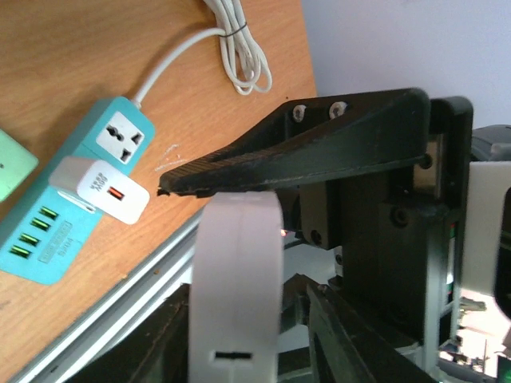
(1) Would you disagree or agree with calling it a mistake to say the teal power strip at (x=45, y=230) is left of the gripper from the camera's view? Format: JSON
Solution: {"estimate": "disagree"}
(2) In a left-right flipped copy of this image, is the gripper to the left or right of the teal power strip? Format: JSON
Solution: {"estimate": "left"}
